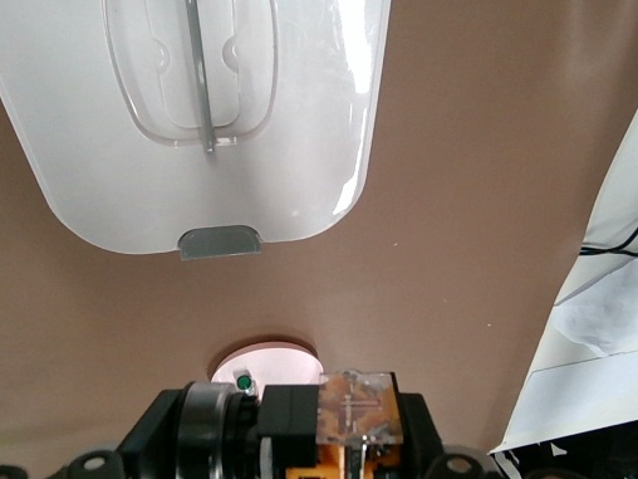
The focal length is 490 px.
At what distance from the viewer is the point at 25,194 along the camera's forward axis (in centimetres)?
50.3

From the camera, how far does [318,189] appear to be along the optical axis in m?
0.377

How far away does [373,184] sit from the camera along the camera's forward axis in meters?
0.580

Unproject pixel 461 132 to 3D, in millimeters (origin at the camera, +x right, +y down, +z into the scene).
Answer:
(162, -121, 552)

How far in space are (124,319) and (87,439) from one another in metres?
0.334

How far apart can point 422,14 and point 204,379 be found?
615mm

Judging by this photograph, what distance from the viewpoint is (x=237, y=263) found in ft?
2.054

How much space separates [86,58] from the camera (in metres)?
0.283

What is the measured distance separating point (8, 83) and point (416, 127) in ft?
1.267

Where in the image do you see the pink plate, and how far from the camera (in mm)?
[264,356], 751 mm

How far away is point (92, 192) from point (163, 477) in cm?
25.7

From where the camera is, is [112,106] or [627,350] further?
[627,350]

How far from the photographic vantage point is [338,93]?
329 millimetres

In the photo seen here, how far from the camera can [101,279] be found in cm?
60.2

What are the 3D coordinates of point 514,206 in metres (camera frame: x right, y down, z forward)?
(0.261, -0.044, 0.649)

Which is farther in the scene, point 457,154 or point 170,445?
point 457,154

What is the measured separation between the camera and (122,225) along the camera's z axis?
364 mm

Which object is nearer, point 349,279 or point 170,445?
point 170,445

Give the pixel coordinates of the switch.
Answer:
(245, 382)
